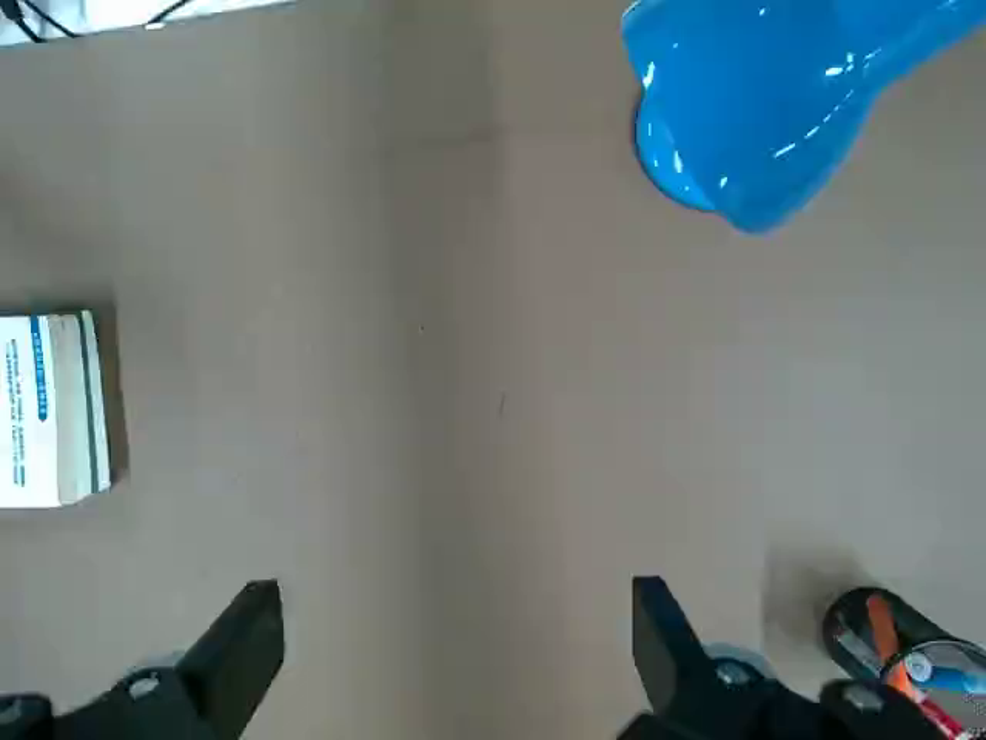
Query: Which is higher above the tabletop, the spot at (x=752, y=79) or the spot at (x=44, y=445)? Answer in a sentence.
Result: The spot at (x=752, y=79) is higher.
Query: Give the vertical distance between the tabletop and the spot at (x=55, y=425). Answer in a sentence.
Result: Its height is 4.7 centimeters.
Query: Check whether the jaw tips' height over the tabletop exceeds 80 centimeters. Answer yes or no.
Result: No.
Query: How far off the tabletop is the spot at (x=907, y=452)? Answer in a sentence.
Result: It's 0.0 centimeters up.
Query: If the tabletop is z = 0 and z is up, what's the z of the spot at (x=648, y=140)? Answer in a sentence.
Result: Its height is 1.5 centimeters.
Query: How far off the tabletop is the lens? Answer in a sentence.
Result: The camera is at 52.9 centimeters.
